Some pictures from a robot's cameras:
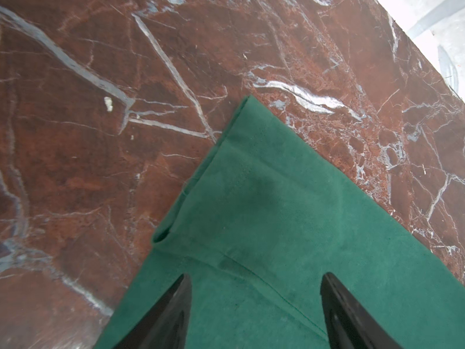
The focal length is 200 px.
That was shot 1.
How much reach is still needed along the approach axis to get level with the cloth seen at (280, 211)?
around 6.5 cm
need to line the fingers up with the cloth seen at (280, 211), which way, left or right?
right
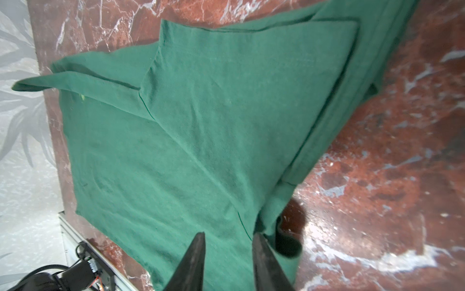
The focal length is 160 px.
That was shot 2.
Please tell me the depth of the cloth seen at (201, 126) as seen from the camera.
around 17.2 cm
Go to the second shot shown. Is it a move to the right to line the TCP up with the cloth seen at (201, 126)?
no
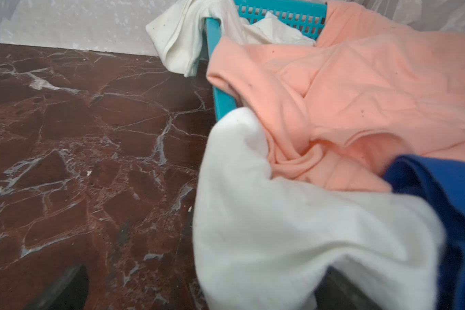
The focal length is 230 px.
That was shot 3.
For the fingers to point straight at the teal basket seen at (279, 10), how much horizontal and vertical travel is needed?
right: 12.7 cm, up: 9.9 cm
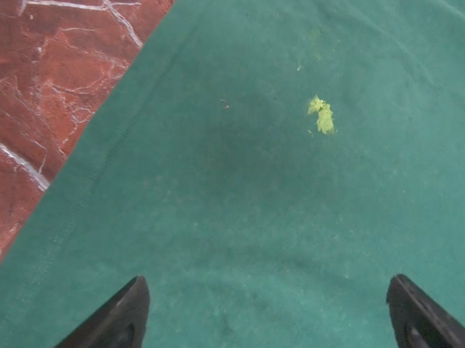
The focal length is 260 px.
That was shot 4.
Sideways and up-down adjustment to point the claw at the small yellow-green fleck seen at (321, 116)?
right: 4.5 cm, up: 1.7 cm
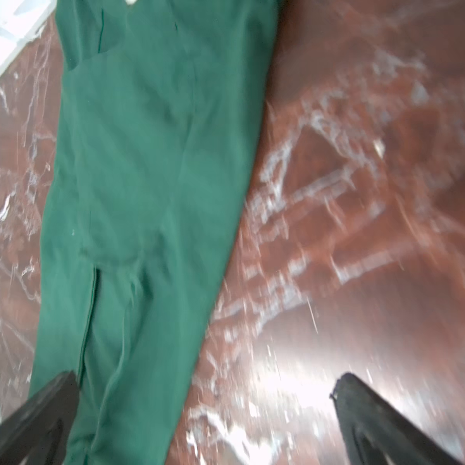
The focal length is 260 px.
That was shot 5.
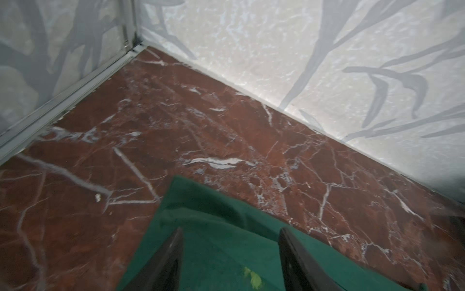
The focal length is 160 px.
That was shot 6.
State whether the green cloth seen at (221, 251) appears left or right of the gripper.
left
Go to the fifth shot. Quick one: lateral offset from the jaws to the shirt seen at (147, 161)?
left: 5.0 cm
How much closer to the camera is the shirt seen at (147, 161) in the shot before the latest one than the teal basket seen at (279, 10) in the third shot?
10.1 cm
